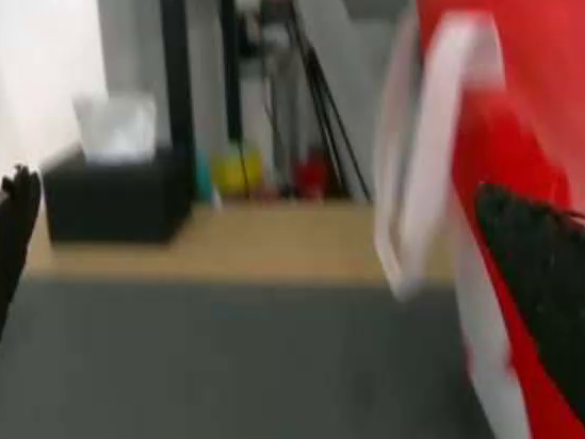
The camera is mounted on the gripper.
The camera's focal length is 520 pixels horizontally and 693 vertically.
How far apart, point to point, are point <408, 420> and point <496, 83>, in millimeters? 268 millimeters
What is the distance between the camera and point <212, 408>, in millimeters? 464 millimeters
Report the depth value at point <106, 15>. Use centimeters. 85.6 centimeters
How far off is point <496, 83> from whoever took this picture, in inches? 8.9 inches
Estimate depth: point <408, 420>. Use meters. 0.439 meters
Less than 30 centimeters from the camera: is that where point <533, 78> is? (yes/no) yes
